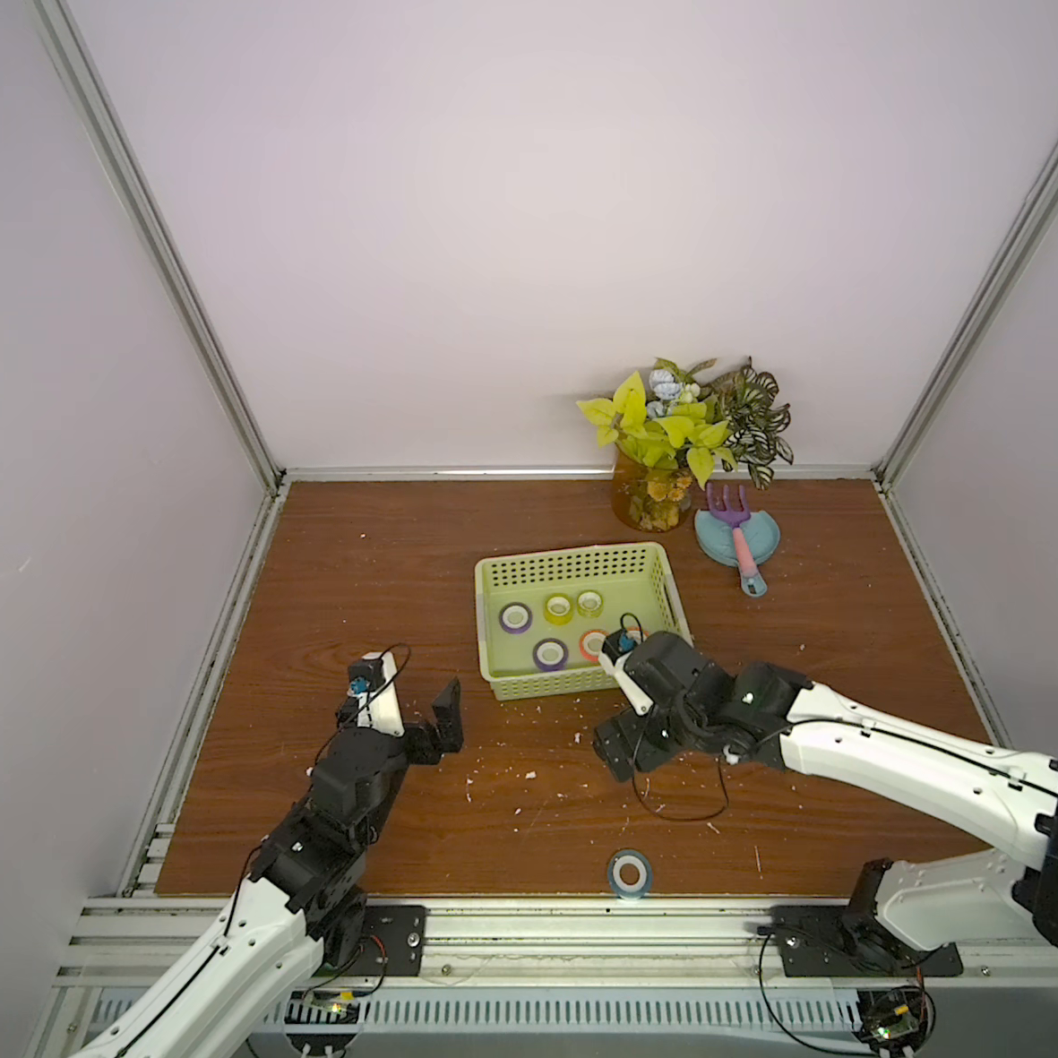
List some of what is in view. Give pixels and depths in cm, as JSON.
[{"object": "blue tape roll", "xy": [630, 870], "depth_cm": 79.8}, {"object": "purple pink toy rake", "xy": [737, 513], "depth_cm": 116.6}, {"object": "amber vase with flowers", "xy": [666, 428], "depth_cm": 93.1}]
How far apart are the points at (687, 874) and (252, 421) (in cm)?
100.5
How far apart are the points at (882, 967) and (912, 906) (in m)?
0.100
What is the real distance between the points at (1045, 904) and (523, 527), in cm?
86.2
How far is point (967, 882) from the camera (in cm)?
53.7
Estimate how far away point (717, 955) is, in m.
0.744
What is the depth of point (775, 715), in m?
0.545
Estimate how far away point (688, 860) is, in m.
0.808
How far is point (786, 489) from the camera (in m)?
1.224
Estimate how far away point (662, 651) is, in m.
0.605
